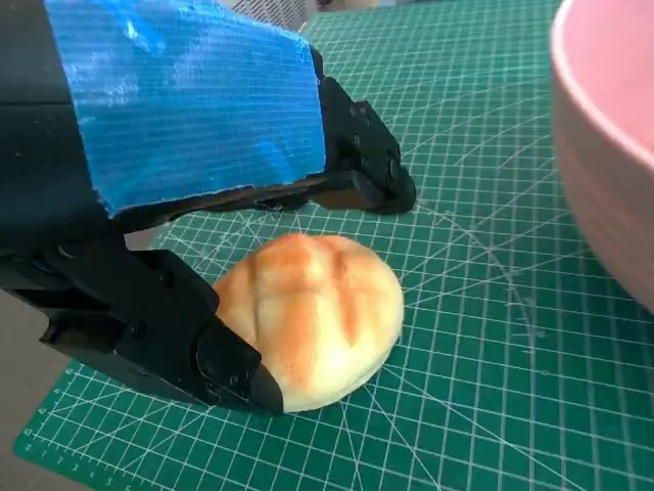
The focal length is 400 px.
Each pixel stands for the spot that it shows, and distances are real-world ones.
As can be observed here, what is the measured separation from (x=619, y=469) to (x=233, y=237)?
194 mm

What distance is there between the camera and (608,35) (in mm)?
146

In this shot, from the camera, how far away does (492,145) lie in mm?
232

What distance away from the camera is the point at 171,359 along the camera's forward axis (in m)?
0.080

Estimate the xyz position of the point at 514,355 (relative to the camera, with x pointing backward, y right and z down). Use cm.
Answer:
(-15.6, 7.4, 4.2)

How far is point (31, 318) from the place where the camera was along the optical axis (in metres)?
0.224

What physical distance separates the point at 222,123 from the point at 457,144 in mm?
202

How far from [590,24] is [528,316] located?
0.108 metres

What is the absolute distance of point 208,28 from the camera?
6.2cm

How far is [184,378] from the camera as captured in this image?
8.2 centimetres

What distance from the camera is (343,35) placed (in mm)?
365

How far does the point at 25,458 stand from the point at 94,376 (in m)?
0.040

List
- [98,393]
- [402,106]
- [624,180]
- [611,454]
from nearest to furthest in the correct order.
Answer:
[624,180] < [611,454] < [98,393] < [402,106]

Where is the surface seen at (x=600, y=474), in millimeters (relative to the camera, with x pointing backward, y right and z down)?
(-127, 88, 72)

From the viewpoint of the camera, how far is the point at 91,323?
74mm

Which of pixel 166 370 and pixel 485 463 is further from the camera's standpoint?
pixel 485 463

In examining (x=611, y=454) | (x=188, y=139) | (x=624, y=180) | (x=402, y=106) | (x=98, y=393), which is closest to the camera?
(x=188, y=139)

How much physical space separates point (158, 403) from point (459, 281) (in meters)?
0.144

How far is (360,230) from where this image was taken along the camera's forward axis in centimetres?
21.2

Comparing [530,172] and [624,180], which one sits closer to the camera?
[624,180]

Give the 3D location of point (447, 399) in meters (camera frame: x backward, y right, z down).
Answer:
(-0.151, 0.046, 0.057)

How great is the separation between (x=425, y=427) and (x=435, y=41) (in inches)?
11.63
